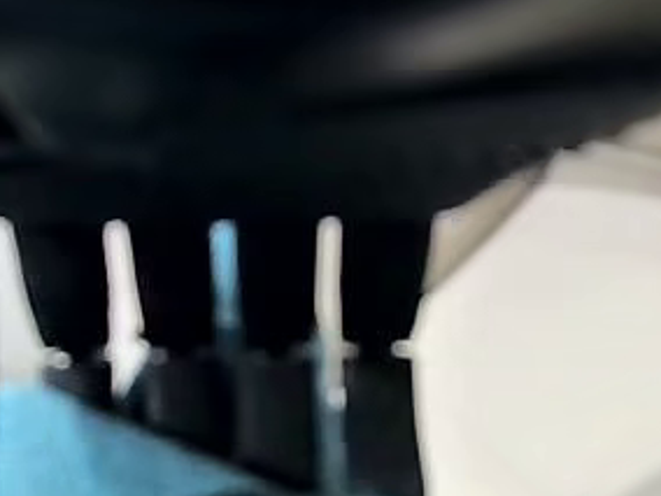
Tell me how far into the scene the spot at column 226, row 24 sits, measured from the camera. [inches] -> 2.2 in
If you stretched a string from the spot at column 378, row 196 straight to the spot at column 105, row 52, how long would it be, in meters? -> 0.038 m
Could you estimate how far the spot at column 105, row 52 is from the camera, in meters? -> 0.056 m
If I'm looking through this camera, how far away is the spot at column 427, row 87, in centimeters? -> 6.5 cm
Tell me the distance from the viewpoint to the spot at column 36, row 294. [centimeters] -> 10.9 cm
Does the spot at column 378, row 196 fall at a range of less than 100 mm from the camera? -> yes
